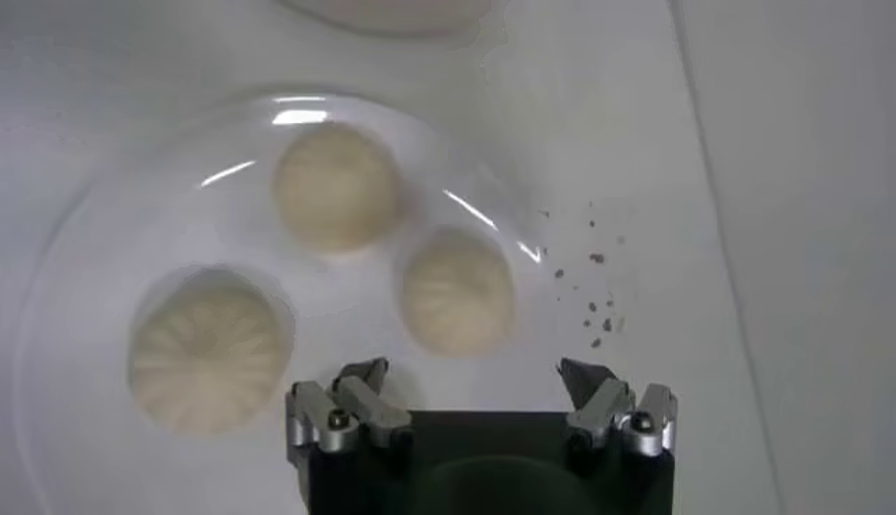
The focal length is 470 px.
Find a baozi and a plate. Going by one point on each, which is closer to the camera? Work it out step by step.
Baozi: pixel (455, 290), depth: about 33.6 cm
Plate: pixel (83, 238), depth: about 25.3 cm
Compare the depths: 25.3 < 33.6
Closer to the camera: plate
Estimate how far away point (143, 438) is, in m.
0.259
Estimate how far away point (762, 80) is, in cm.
48.5
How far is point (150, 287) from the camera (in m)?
0.271
